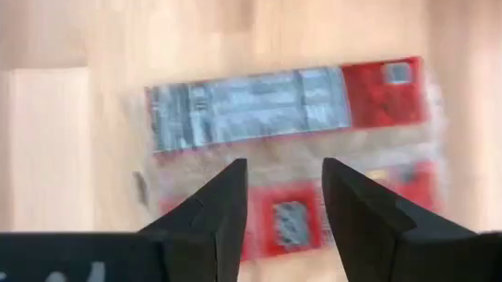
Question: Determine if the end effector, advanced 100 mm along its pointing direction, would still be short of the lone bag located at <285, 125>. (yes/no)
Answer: No.

